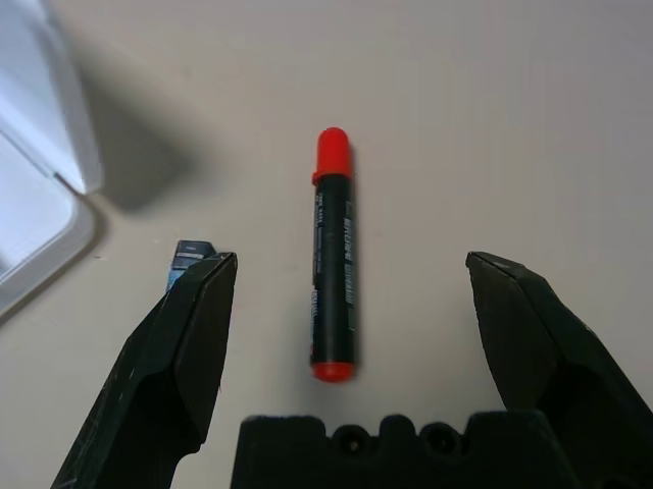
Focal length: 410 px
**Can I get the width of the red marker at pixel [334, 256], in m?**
Somewhere near 0.019 m.

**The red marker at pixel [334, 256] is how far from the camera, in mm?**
177 mm from the camera.

